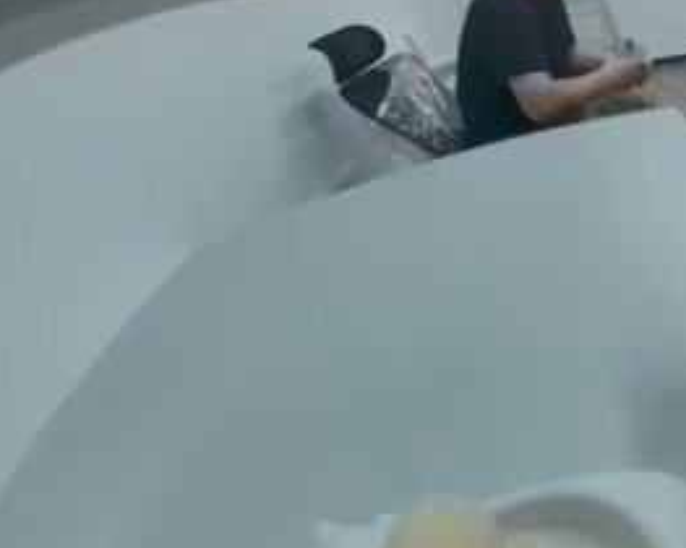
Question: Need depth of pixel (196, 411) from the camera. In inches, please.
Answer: 13.8

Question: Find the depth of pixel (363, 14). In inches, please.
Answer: 74.8

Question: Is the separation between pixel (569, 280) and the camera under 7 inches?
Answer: no

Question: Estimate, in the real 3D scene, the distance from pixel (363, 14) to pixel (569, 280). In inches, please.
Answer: 82.9

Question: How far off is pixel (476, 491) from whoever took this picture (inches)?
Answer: 6.1

